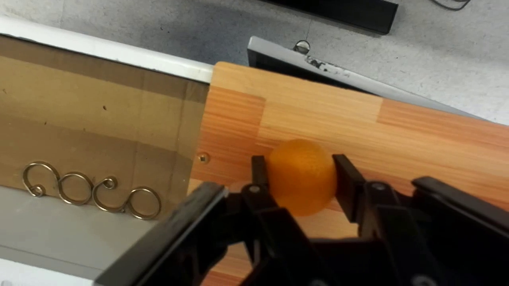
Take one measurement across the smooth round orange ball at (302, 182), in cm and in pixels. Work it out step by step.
Physical span ≈ 4.2 cm
Endpoints: (296, 139), (308, 215)
Span in pixels = √((308 - 296)² + (215 - 139)²) = 77 px
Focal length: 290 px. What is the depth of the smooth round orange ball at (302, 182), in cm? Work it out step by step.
Depth = focal length × physical span / span in pixels = 290 × 4.2 / 77 = 15.8 cm
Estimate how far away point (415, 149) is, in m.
0.19
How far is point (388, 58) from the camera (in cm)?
73.8
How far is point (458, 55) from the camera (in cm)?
72.8
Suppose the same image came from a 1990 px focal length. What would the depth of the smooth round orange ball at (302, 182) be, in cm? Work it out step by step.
Depth = focal length × physical span / span in pixels = 1990 × 4.2 / 77 = 108.5 cm
